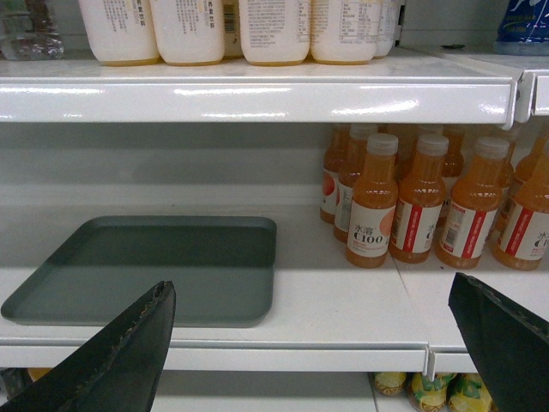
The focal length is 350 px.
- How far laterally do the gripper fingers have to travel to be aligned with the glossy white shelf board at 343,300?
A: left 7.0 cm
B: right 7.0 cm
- B
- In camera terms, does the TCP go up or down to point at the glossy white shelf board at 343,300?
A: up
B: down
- B
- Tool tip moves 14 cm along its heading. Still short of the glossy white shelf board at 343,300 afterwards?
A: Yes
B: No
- A
